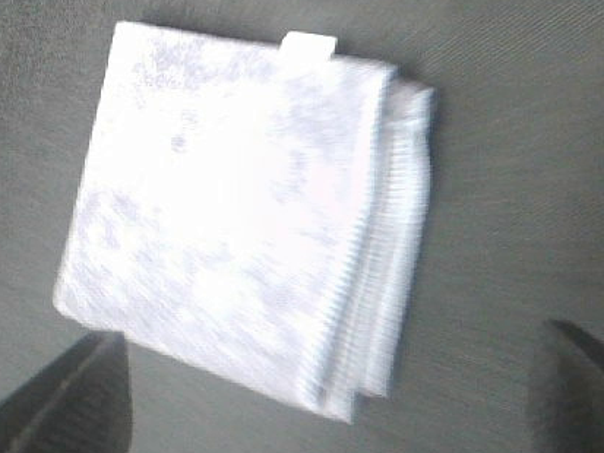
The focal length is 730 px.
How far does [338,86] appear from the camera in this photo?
1.091 feet

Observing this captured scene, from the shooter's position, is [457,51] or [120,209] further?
[120,209]

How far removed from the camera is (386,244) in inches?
13.06

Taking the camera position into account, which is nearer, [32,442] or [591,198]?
[32,442]

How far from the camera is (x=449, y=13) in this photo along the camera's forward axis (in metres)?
0.334

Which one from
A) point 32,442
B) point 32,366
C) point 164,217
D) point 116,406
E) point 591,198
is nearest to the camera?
point 32,442

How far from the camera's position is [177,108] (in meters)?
0.367

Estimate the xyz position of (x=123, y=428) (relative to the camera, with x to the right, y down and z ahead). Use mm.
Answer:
(-28, 32, 118)

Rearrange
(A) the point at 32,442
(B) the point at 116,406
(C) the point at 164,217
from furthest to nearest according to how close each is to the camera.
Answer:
(C) the point at 164,217
(B) the point at 116,406
(A) the point at 32,442

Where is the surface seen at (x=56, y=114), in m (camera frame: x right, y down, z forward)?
(-0.138, -0.063, 0.416)

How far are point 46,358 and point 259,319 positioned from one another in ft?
0.475

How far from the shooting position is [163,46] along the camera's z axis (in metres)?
0.371

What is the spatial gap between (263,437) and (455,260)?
0.130m

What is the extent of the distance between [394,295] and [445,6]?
0.447 ft

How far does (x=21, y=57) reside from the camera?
0.426m

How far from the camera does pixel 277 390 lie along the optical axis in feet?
1.113

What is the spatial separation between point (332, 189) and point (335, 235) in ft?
0.071

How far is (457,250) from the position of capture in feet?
1.088

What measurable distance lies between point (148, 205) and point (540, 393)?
0.931 feet

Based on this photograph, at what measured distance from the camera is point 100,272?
38.3cm

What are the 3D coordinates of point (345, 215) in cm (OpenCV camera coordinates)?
(2.0, -0.5, 33.2)

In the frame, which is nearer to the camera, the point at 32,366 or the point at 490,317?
the point at 490,317

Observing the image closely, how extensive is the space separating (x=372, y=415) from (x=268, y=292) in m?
0.075
